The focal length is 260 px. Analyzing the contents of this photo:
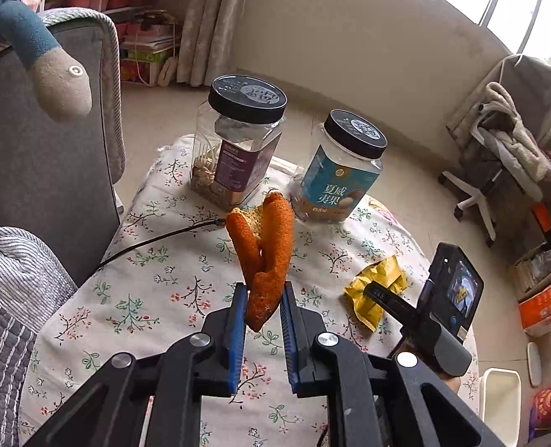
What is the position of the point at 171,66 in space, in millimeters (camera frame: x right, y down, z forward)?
(-520, -805, 1053)

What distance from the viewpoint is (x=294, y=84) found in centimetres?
136.8

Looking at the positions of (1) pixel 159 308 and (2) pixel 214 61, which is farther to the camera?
(2) pixel 214 61

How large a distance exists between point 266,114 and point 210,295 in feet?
0.696

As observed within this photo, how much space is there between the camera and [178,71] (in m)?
1.078

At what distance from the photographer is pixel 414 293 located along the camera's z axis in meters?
0.373

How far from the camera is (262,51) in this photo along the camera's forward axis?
1.229 meters

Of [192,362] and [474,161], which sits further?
[474,161]

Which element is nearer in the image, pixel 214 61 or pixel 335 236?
pixel 335 236

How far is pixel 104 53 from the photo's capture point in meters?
0.183

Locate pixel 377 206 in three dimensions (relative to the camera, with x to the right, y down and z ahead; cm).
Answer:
(20.9, -3.6, 49.8)

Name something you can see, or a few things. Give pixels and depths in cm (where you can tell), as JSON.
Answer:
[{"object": "grey sofa", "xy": [31, 168]}, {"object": "purple-labelled jar", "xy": [234, 148], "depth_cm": 28.2}, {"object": "yellow wrapper", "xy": [367, 308], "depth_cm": 31.1}, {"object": "counter", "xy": [152, 285], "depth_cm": 25.9}, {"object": "teal-labelled jar", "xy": [341, 168], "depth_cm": 32.3}]

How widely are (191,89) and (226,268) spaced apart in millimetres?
1233

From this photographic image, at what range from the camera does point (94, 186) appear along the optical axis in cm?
27.1

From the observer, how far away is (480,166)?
1272 mm

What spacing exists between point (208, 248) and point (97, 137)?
7.89 inches

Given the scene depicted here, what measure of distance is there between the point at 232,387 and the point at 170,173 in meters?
0.366

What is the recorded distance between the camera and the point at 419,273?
0.416 meters
